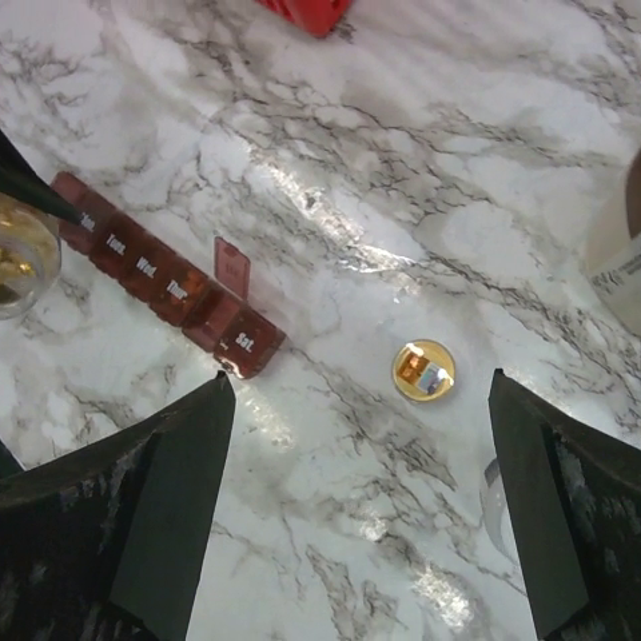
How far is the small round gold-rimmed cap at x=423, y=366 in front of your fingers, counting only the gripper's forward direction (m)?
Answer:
0.103
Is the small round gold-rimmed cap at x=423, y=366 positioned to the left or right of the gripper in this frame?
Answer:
right
